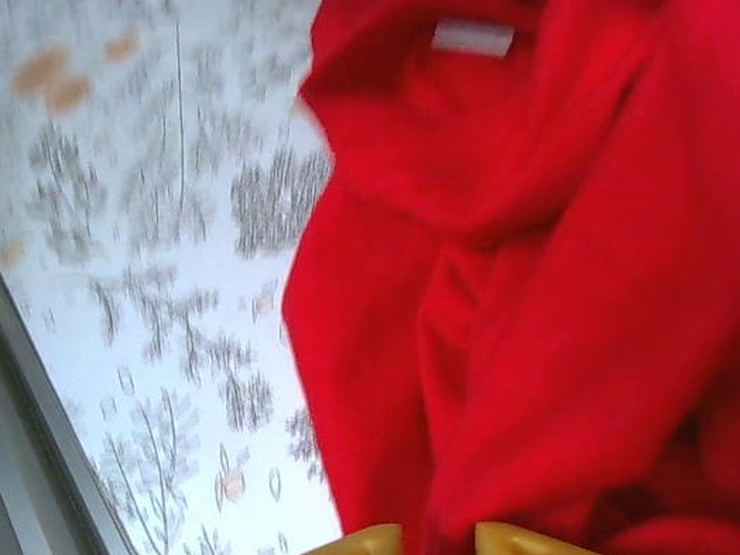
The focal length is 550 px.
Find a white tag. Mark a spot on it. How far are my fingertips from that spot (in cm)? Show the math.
Where the fingertips would meet: at (440, 548), depth ≈ 9.3 cm
White tag: at (455, 36), depth ≈ 17.4 cm
Forward = object depth - fingertip depth = 17.4 - 9.3 = 8.1 cm
Right of the fingertips ≈ 0.6 cm
Down from the fingertips ≈ -13.2 cm
Total distance = sqrt(forward^2 + right^2 + down^2) = sqrt(8.1^2 + 0.6^2 + (-13.2)^2) = 15.5 cm
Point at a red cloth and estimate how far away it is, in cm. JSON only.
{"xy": [585, 293], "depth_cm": 10.1}
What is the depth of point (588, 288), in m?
0.10
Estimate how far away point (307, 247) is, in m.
0.17
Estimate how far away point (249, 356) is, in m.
0.19
